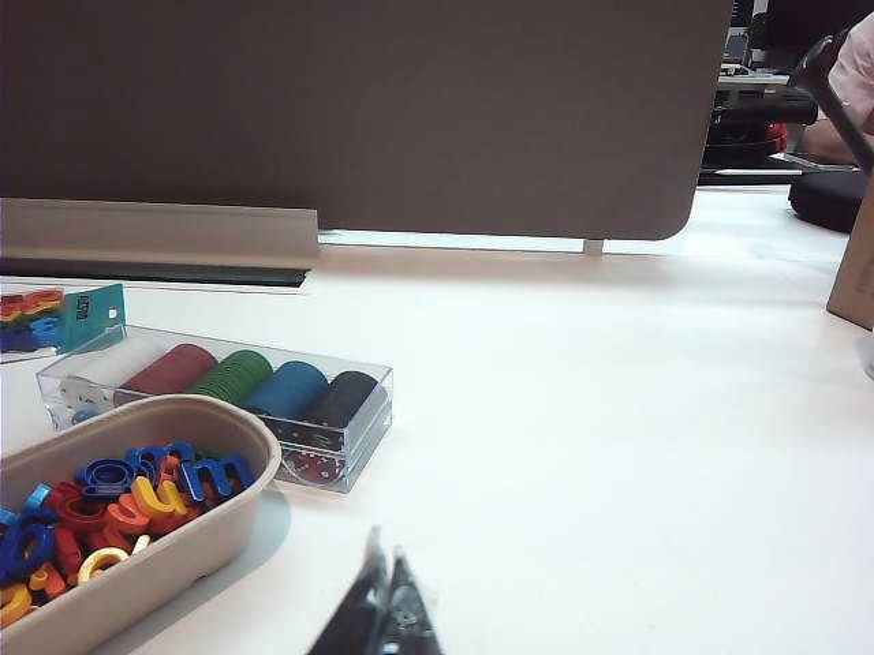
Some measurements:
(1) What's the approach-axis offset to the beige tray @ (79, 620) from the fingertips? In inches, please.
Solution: 3.3 in
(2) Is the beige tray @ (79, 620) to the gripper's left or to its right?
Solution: left
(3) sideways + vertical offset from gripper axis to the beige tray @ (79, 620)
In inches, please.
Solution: 5.4 in left and 5.8 in down
